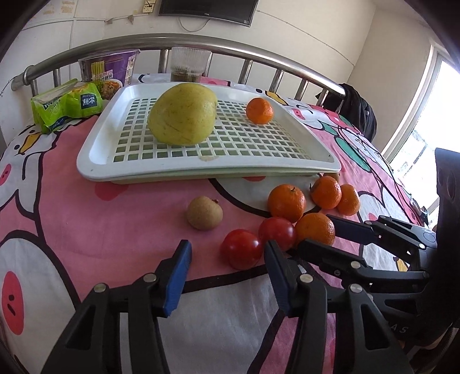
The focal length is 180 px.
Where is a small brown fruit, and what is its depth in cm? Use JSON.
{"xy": [204, 213], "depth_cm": 12.8}
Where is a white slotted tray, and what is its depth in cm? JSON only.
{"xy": [95, 161], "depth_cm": 11.9}
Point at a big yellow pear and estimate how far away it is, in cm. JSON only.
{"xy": [182, 114], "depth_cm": 14.0}
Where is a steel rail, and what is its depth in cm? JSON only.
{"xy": [259, 55], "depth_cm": 45.2}
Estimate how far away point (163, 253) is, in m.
0.118
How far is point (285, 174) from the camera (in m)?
0.207
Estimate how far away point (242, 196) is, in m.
0.175
